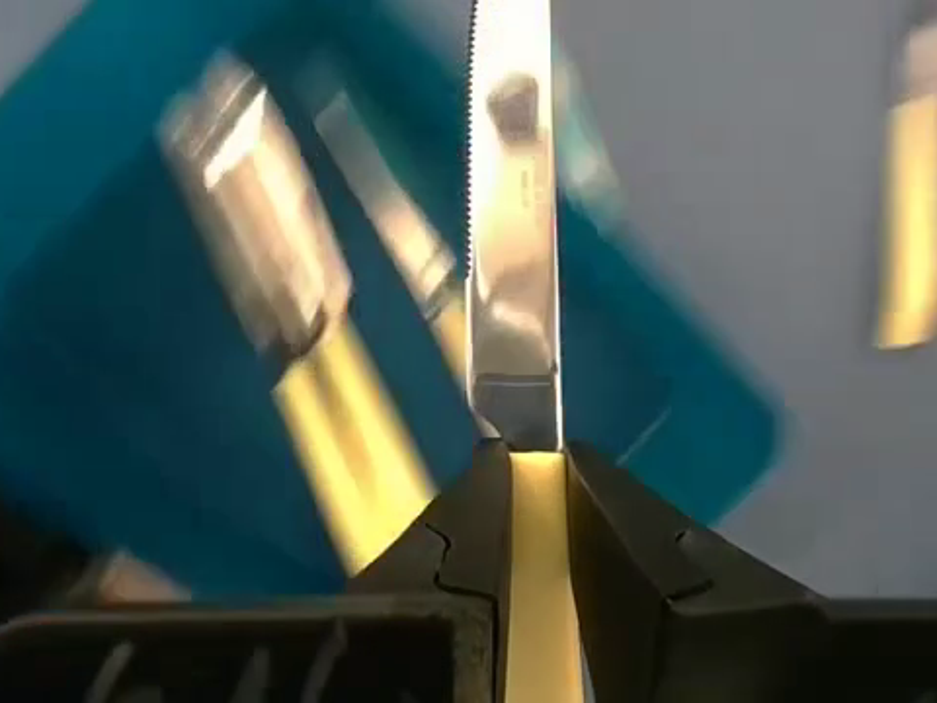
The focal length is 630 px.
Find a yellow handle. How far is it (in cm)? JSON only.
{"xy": [912, 303], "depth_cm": 29.6}
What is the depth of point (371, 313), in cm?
25.6
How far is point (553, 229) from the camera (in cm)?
9.5
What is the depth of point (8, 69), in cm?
22.4
